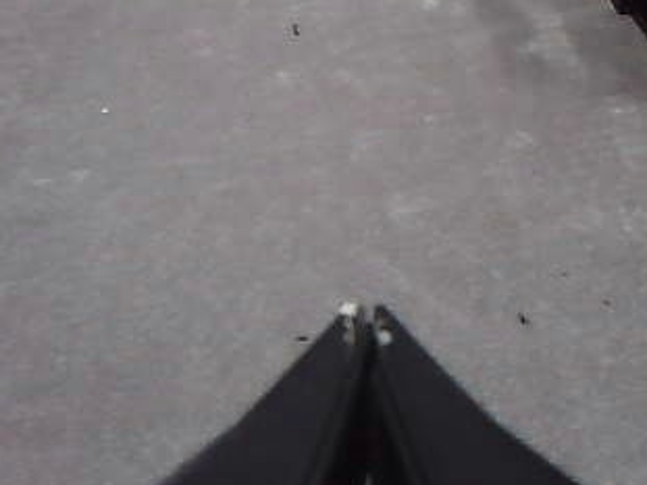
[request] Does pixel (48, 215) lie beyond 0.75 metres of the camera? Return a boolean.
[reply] false
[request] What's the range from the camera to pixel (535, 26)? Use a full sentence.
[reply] The distance from the camera to pixel (535, 26) is 0.483 metres.
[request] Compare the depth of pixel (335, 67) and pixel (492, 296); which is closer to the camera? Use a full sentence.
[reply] Between pixel (492, 296) and pixel (335, 67), the nearer to the camera turns out to be pixel (492, 296).
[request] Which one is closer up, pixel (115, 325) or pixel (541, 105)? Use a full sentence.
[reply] Between pixel (115, 325) and pixel (541, 105), the one closer to the camera is pixel (115, 325).
